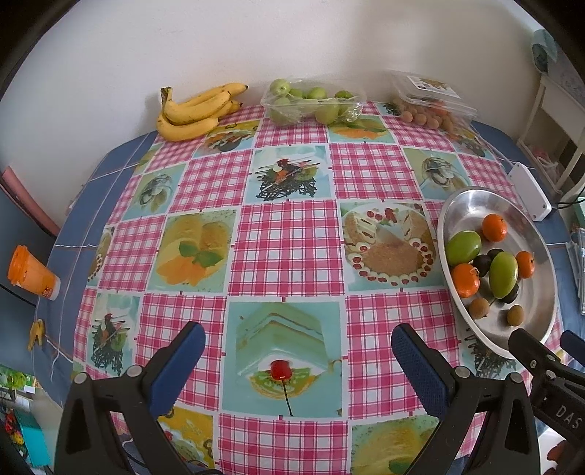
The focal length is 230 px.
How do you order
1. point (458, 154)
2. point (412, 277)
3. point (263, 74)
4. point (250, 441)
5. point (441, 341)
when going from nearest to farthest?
point (250, 441) < point (441, 341) < point (412, 277) < point (458, 154) < point (263, 74)

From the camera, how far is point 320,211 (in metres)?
0.27

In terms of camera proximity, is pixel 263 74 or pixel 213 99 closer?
pixel 213 99

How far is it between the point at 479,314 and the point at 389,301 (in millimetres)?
107

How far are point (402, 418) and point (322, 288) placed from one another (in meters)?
0.16

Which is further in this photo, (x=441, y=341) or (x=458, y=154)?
(x=458, y=154)

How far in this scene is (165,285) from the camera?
243 mm

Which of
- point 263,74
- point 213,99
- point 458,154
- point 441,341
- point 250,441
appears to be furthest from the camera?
point 263,74

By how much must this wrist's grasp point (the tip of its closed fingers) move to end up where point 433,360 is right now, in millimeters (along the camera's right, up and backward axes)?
(54, -6, 61)

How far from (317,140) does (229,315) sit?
0.976ft

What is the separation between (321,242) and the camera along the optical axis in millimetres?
250

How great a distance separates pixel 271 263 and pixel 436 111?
473 millimetres

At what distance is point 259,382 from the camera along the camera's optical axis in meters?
0.18

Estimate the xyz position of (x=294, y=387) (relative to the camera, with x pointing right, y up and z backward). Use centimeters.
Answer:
(-0.2, -11.9, -18.1)

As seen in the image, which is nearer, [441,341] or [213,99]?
[441,341]

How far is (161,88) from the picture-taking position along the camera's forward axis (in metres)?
0.33

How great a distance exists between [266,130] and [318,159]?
0.14 m

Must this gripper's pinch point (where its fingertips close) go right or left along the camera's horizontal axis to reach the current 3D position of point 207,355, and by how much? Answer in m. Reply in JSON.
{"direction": "left", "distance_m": 0.090}

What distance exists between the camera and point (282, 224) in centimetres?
26.5

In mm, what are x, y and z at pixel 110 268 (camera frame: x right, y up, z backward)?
(-293, -18, -265)

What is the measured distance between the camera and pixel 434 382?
0.06 metres

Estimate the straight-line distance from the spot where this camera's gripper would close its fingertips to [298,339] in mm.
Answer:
84

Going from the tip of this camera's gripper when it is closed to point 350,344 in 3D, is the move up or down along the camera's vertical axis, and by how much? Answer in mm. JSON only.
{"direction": "down", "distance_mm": 47}

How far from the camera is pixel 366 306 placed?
0.21 meters

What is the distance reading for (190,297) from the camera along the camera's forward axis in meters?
0.23

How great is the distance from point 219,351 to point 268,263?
0.11 meters

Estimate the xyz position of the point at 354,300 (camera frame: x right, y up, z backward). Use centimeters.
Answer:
(5.8, -4.4, -21.6)
